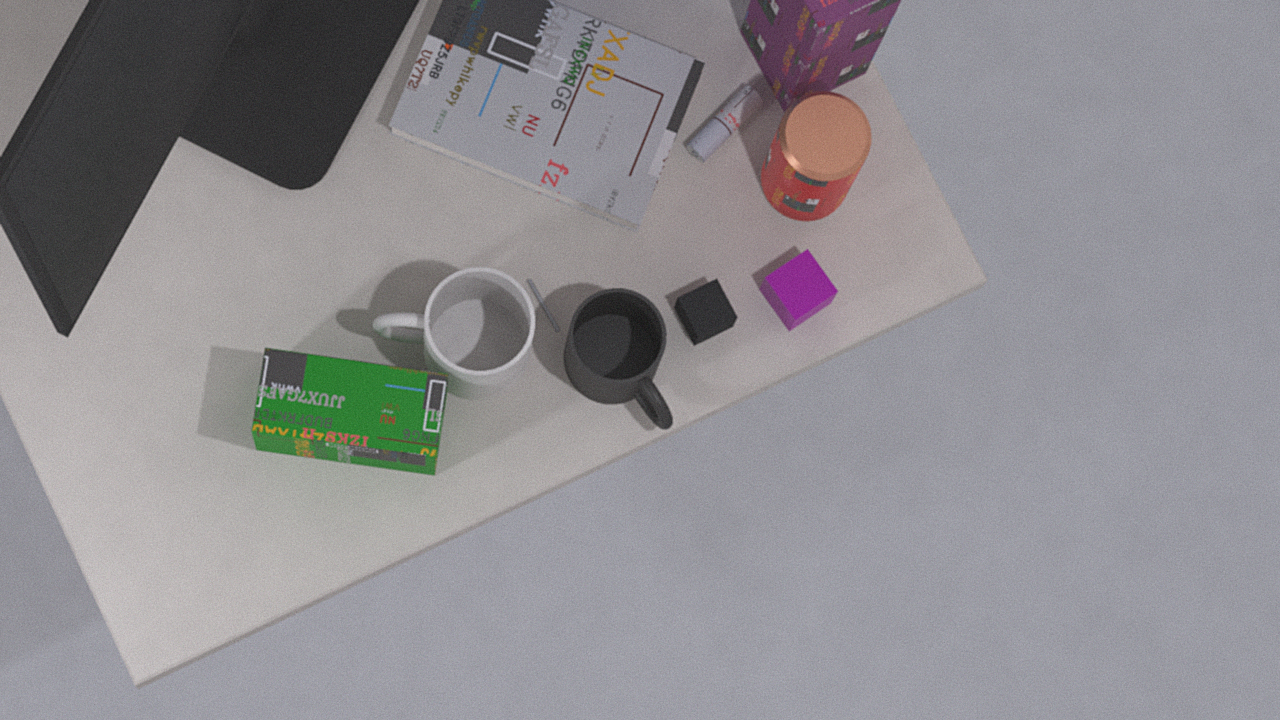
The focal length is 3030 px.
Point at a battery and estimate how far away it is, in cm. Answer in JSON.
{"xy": [724, 124], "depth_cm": 224.5}
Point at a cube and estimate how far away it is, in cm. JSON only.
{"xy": [705, 312], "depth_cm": 219.9}
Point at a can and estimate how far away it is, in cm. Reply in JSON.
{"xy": [815, 155], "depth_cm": 213.6}
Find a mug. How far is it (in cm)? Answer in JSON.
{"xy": [618, 351], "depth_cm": 221.7}
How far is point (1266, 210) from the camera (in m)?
3.08
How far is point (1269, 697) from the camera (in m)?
2.98
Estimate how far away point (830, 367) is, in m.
3.01
